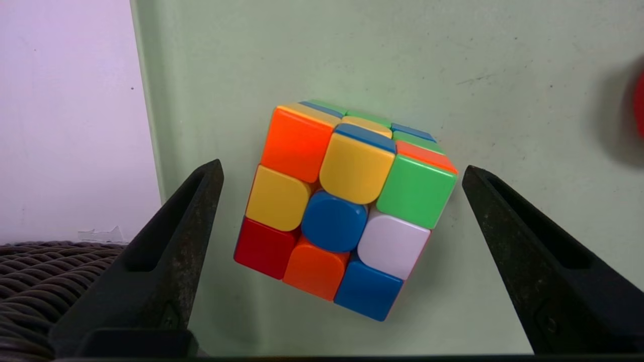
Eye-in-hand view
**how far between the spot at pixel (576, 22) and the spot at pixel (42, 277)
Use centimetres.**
around 24.1 cm

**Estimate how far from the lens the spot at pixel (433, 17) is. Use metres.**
around 0.126 m

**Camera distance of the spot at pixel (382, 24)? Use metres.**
around 0.130 m

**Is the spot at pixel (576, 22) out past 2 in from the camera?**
yep

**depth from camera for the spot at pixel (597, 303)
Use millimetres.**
around 66 mm

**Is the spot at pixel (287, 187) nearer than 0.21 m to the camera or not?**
yep

